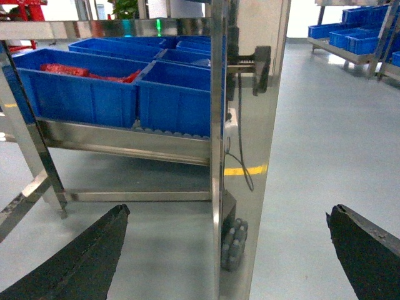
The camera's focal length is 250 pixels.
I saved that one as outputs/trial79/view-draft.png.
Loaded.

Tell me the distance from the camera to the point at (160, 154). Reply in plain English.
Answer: 0.918 m from the camera.
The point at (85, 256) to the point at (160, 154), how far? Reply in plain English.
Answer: My estimate is 0.853 m.
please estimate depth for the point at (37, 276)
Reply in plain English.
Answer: Looks like 0.066 m.
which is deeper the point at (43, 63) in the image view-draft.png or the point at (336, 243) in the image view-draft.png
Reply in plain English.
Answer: The more distant is the point at (43, 63) in the image view-draft.png.
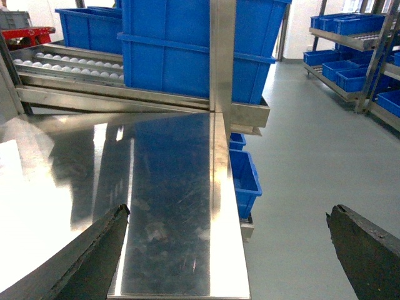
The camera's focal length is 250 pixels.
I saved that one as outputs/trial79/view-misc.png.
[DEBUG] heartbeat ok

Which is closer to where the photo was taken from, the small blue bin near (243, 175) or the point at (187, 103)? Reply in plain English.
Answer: Looks like the point at (187, 103).
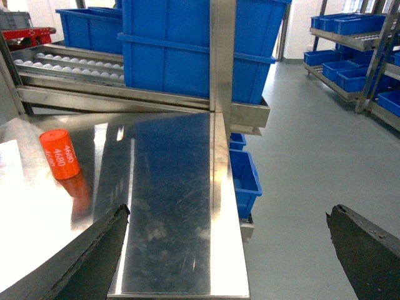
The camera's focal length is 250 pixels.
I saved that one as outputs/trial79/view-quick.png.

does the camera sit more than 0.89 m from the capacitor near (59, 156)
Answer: no
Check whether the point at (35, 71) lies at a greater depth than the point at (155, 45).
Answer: yes
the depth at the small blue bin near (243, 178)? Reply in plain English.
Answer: 1.314 m.
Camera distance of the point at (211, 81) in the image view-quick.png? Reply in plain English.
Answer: Estimated at 0.709 m.
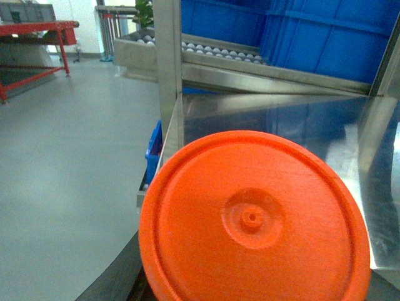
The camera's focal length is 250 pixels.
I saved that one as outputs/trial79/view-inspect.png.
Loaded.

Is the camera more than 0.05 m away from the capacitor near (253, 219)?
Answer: yes
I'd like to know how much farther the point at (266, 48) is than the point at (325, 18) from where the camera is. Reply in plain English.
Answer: Looks like 0.205 m.
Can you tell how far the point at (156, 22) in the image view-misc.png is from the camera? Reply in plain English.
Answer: I'd say 0.721 m.
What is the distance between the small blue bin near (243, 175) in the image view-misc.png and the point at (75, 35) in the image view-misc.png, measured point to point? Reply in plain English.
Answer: I get 1.055 m.
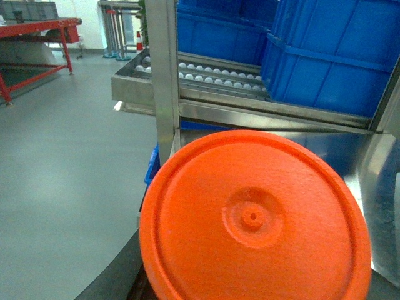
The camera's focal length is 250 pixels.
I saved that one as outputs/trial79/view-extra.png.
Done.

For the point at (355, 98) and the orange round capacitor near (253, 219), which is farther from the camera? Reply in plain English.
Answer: It would be the point at (355, 98).
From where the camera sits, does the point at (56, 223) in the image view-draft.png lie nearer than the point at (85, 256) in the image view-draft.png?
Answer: no
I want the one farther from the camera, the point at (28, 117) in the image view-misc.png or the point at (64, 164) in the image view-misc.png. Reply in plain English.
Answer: The more distant is the point at (28, 117) in the image view-misc.png.
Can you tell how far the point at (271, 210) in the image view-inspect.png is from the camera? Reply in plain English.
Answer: 0.067 m or so.
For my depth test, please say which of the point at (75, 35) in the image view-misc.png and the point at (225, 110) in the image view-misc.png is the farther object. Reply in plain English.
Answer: Probably the point at (75, 35) in the image view-misc.png.
